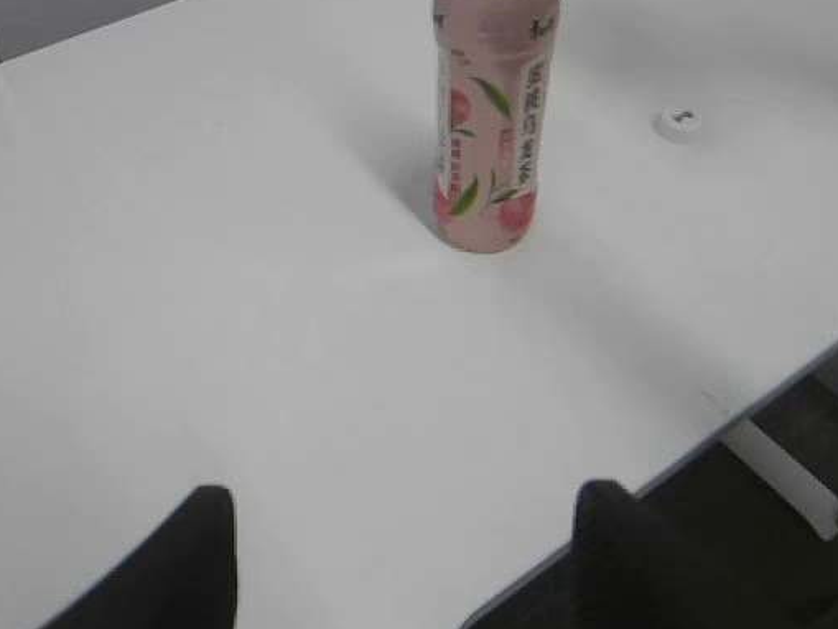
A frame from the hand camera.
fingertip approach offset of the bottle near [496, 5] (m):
0.307
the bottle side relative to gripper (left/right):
right
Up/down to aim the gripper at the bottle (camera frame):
up
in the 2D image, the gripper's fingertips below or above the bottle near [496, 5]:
below
